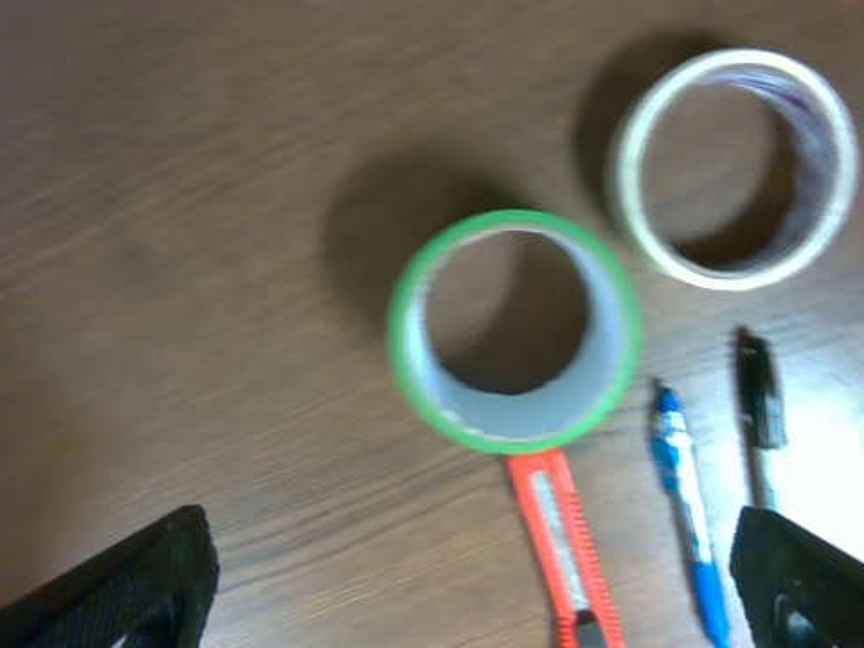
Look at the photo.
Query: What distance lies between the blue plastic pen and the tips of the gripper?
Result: 19.2 centimeters
